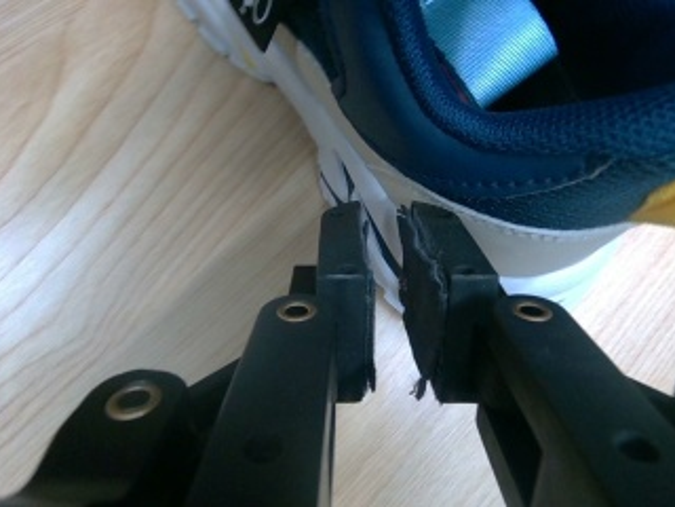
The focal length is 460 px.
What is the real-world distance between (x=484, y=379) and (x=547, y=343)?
0.018 m

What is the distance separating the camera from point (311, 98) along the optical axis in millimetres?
137

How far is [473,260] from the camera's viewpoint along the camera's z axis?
0.272 ft

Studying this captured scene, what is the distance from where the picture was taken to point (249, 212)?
14.9 cm

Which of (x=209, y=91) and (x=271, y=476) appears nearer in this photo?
(x=271, y=476)

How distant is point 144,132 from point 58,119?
0.085 feet

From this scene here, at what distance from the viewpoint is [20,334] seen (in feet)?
0.451

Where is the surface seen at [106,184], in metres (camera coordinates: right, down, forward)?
(-0.072, -0.021, 0.145)

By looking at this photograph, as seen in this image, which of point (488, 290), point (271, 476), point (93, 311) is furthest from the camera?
point (93, 311)

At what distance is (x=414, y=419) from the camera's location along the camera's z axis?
5.80 inches

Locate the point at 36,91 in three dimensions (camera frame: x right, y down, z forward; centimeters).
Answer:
(-9.4, -5.0, 14.5)

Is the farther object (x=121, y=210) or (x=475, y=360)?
(x=121, y=210)

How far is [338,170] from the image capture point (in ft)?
0.461

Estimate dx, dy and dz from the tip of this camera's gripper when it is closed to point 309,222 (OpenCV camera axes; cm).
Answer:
(-1.8, -0.5, 4.4)

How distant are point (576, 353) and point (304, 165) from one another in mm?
108

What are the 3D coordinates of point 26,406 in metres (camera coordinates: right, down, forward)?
(-0.091, 0.045, 0.136)

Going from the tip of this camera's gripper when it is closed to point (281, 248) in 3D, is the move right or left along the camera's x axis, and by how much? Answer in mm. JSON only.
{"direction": "left", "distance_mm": 27}

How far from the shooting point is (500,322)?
7.3cm

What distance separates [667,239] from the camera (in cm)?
16.7

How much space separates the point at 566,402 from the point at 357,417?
0.319 ft

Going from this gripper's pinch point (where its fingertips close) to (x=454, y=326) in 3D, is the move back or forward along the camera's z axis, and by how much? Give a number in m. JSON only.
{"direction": "back", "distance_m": 0.025}

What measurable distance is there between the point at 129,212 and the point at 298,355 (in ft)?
0.330

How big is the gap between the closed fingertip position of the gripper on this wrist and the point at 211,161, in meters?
0.069

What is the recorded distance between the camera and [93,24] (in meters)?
0.149

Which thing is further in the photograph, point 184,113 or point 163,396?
point 184,113

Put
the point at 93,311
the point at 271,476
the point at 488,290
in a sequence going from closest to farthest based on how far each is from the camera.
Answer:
1. the point at 271,476
2. the point at 488,290
3. the point at 93,311

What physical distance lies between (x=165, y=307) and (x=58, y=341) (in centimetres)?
3.2
